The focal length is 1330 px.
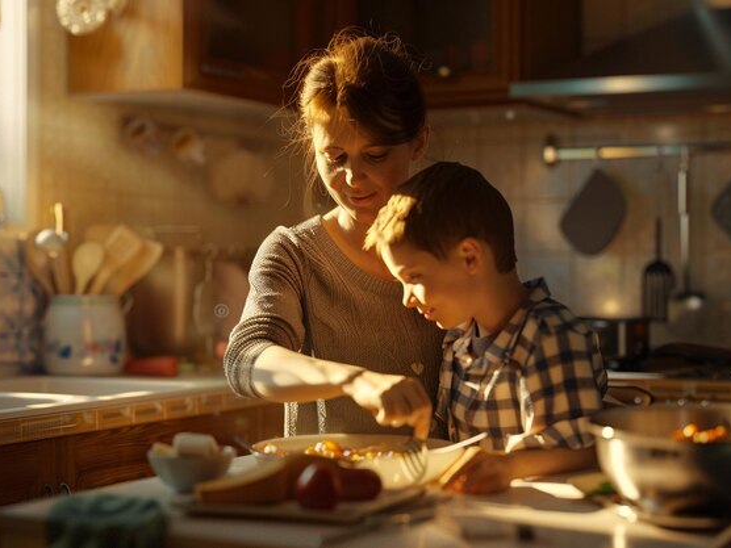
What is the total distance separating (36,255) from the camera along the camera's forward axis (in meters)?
3.31

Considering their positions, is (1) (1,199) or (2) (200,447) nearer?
(2) (200,447)

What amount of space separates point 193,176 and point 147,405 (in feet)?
3.92

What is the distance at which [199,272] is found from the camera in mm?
3703

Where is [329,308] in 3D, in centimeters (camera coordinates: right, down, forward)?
(-5, 5, 203)

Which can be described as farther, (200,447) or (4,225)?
(4,225)

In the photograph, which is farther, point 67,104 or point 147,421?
point 67,104

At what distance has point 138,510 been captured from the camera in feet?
4.52

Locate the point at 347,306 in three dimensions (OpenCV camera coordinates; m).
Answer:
(-0.03, 0.05, 2.04)

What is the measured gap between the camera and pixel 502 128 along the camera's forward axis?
4.08 meters

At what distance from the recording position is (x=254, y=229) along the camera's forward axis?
13.9ft

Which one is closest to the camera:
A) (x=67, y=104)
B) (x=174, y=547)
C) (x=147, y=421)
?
(x=174, y=547)

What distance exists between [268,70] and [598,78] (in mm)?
923

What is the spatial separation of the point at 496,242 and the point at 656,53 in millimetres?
2044

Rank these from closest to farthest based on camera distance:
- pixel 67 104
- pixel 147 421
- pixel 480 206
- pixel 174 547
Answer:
1. pixel 174 547
2. pixel 480 206
3. pixel 147 421
4. pixel 67 104

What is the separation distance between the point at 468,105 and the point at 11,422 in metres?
1.72

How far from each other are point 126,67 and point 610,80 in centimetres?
127

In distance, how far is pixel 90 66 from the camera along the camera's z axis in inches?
136

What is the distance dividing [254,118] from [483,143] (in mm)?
706

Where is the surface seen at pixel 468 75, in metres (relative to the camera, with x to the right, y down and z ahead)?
(0.29, -0.56, 3.76)

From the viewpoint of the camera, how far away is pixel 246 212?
4197 millimetres

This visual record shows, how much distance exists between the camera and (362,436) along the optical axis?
1775mm

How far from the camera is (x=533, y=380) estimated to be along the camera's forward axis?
65.8 inches
